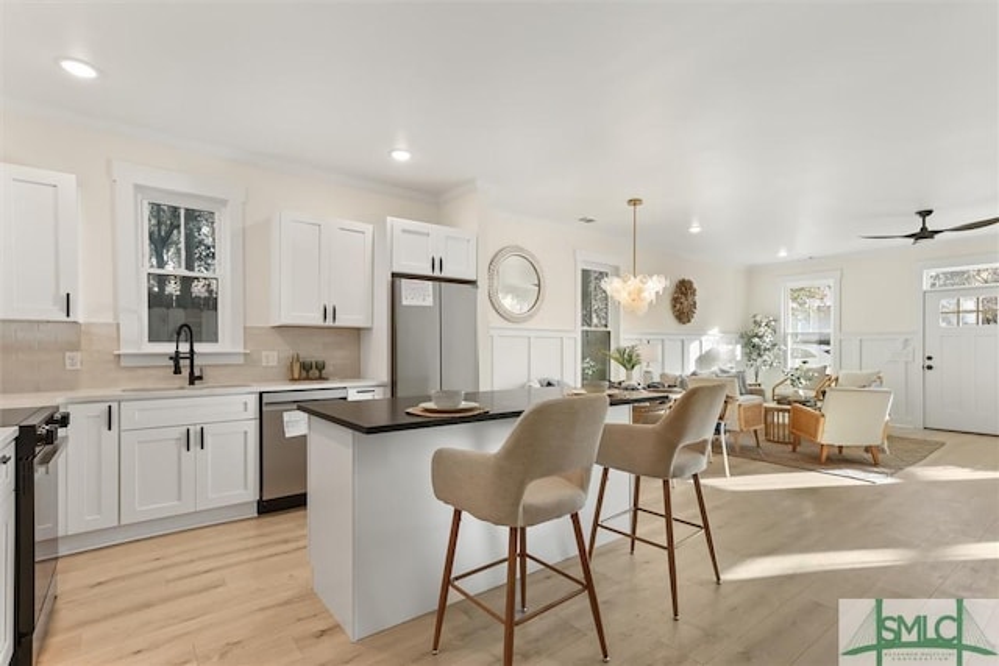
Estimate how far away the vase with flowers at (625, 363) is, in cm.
402.1
